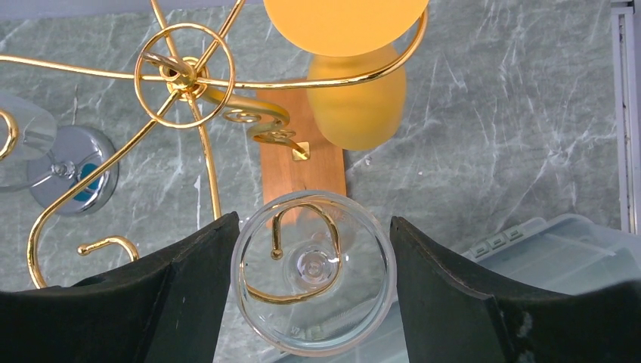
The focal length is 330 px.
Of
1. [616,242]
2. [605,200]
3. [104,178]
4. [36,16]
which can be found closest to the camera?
[616,242]

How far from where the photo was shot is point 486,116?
0.466 metres

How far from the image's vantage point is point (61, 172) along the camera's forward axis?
502 millimetres

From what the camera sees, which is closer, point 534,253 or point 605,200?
point 534,253

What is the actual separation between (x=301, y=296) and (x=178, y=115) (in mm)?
460

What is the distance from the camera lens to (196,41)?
0.523 m

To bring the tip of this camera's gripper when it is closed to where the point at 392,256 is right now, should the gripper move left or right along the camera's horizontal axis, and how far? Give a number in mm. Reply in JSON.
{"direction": "right", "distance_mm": 34}

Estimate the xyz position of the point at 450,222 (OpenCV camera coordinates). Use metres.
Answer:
(0.176, 0.060, 0.463)

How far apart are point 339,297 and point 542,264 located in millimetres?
234

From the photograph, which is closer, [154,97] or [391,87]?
[391,87]

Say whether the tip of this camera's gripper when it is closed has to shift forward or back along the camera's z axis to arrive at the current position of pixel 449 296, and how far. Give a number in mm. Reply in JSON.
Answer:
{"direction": "back", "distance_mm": 76}

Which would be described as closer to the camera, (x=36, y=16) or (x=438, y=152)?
(x=438, y=152)

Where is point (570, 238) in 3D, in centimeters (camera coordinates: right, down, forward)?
(22.8, 5.5, 30.4)

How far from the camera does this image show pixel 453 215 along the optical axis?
46.3 cm

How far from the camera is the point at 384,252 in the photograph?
14.3 centimetres

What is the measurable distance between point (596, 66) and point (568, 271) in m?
0.350

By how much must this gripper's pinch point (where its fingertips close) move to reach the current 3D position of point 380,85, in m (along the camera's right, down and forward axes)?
(0.042, -0.082, 0.069)

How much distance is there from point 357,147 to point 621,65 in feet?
1.453

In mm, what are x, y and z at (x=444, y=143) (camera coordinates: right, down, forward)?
(169, -53, 471)

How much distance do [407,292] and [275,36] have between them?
0.488 meters

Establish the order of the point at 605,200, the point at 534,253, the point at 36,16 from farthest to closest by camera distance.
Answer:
1. the point at 36,16
2. the point at 605,200
3. the point at 534,253

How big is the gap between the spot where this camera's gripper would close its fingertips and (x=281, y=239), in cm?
1.8

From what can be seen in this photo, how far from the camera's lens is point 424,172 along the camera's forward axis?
0.471 meters

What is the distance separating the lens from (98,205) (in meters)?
0.518

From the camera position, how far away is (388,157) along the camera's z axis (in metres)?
0.478

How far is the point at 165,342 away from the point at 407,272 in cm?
7.4

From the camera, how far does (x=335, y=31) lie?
140 millimetres
